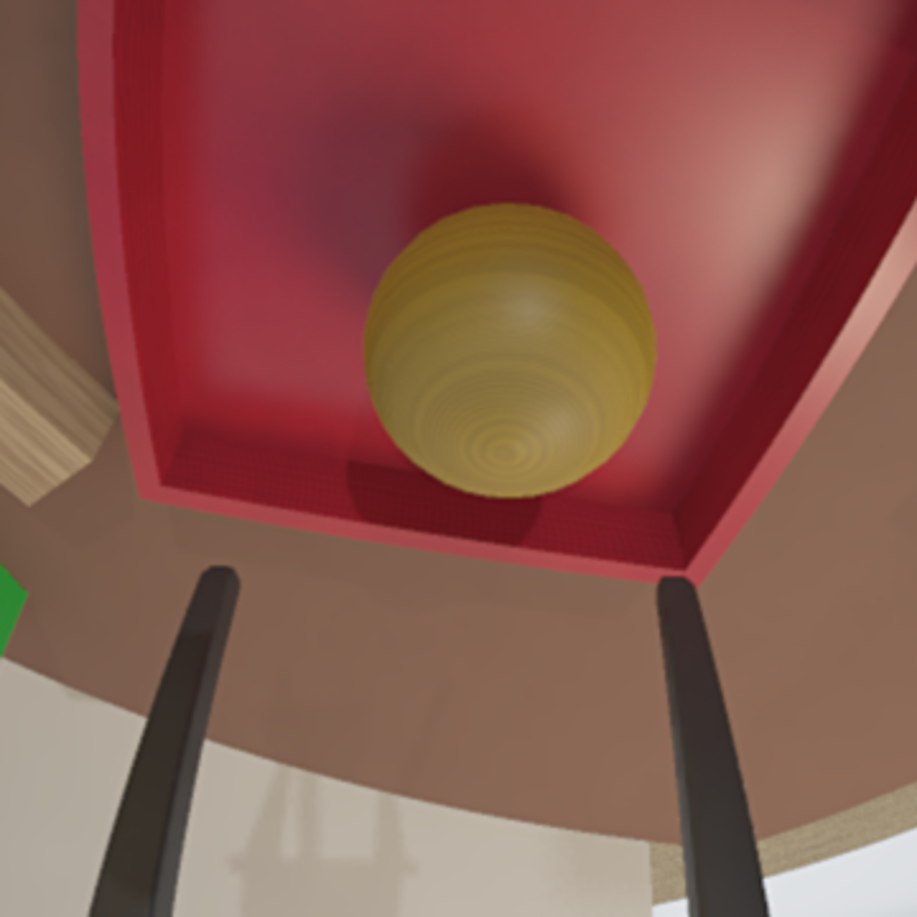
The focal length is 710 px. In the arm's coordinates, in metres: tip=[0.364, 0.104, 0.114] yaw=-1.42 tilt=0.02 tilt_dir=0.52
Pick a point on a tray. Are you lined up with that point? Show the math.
Tray: pixel (556, 105)
Where the gripper would land: (453, 466)
Gap right in the image ≈ 0.018 m
Gap up in the image ≈ 0.046 m
Image right, in the arm's axes = (cos(yaw), sin(yaw)) = (cos(-1.42), sin(-1.42)) = (0.150, -0.989)
Image up, in the arm's axes = (-sin(yaw), cos(yaw)) = (0.989, 0.150)
Move = gap right · image right + gap up · image up = 0.018 · (0.150, -0.989) + 0.046 · (0.989, 0.150) = (0.048, -0.011) m
New position = tip + move = (0.364, 0.104) + (0.048, -0.011) = (0.412, 0.093) m
Distance to move = √(0.048² + (-0.011)²) = 0.049 m
Lined up (within 0.02 m)? 0.049 ≥ 0.02, so no
